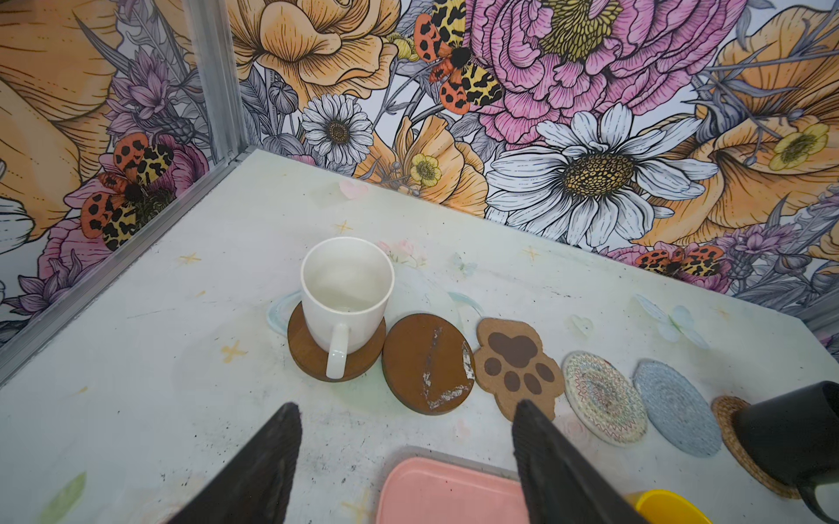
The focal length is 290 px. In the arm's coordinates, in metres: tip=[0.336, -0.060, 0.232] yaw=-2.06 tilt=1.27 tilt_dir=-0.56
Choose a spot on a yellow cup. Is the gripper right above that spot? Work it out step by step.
Yellow cup: pixel (665, 508)
Where the gripper would land: (343, 517)
Gap right in the picture: about 0.226 m
Gap up in the picture: about -0.002 m
Picture right, in the arm's axes = (cos(yaw), sin(yaw)) = (cos(-2.06), sin(-2.06)) = (-0.470, -0.883)
Picture up, in the arm's axes = (-sin(yaw), cos(yaw)) = (0.883, -0.470)
Move = gap right * picture right + gap up * picture up = 0.226 * (-0.470, -0.883) + (-0.002) * (0.883, -0.470) = (-0.108, -0.199) m
New position = tip + move = (0.336, -0.060) + (-0.108, -0.199) = (0.228, -0.259) m
Distance to move = sqrt((-0.108)^2 + (-0.199)^2) = 0.226 m
Lined up (within 0.02 m)? 0.226 >= 0.02, so no
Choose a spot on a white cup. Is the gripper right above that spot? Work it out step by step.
White cup: pixel (345, 270)
Where the gripper would land: (343, 517)
Gap right in the picture: about -0.031 m
Gap up in the picture: about 0.173 m
Picture right, in the arm's axes = (cos(yaw), sin(yaw)) = (cos(-2.06), sin(-2.06)) = (-0.470, -0.883)
Picture up, in the arm's axes = (-sin(yaw), cos(yaw)) = (0.883, -0.470)
Move = gap right * picture right + gap up * picture up = -0.031 * (-0.470, -0.883) + 0.173 * (0.883, -0.470) = (0.167, -0.054) m
New position = tip + move = (0.336, -0.060) + (0.167, -0.054) = (0.503, -0.114) m
Distance to move = sqrt(0.167^2 + (-0.054)^2) = 0.176 m
Lined up (within 0.02 m)? 0.176 >= 0.02, so no
